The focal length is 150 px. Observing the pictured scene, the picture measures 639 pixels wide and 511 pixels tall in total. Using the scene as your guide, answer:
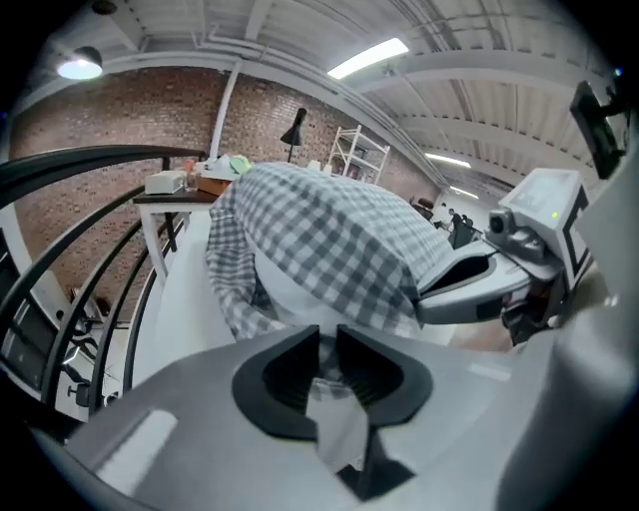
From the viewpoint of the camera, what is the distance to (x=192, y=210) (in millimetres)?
543

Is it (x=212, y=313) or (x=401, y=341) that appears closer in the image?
(x=401, y=341)

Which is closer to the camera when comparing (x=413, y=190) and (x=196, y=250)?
(x=196, y=250)

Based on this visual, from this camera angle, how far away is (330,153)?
2.750m

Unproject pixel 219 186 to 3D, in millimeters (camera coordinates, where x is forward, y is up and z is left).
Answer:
(571, 297, 473)

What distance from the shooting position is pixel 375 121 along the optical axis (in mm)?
2765

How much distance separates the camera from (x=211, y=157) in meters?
1.783

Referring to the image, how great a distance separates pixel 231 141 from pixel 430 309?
119.04 inches

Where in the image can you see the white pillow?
(305, 300)

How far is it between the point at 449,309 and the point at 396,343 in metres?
0.065

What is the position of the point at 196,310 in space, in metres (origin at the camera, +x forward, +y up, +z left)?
(0.147, -0.073, 0.158)

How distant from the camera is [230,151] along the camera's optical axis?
6.483 ft

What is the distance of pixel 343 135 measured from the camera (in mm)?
2536

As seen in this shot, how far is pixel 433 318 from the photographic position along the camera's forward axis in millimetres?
108

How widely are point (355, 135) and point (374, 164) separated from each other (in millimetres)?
1430

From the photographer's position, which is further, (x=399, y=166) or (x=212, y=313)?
(x=399, y=166)

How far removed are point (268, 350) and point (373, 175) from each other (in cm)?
390.6

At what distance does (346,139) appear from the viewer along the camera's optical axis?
270.0cm
